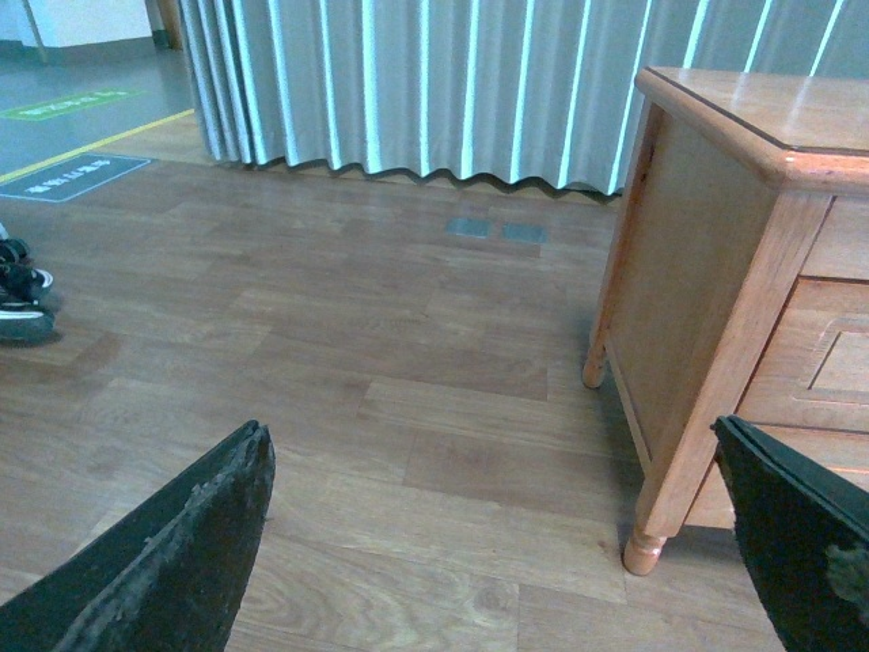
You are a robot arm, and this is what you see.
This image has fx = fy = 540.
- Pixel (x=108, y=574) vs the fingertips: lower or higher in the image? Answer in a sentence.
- Pixel (x=108, y=574) is lower in the image.
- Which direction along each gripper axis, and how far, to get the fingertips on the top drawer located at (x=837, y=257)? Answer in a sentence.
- Shift 29.9 cm right, 8.8 cm down and 30.5 cm forward.
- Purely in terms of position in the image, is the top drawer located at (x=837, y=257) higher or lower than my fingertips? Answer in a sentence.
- The top drawer located at (x=837, y=257) is higher in the image.
